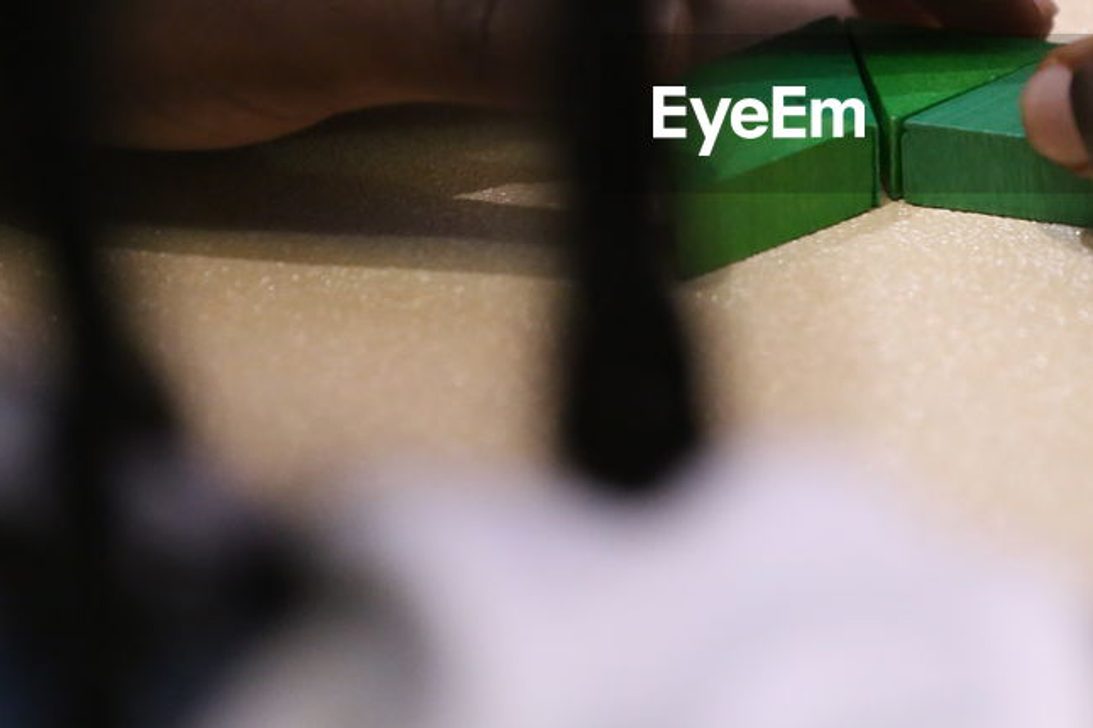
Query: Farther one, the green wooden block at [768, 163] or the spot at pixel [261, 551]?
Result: green wooden block at [768, 163]
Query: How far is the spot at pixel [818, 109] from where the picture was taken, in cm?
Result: 27.9
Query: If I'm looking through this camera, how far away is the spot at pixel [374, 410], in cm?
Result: 26.1
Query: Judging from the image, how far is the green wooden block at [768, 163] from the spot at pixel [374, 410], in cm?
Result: 4.6
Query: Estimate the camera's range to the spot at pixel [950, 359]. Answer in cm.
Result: 26.5
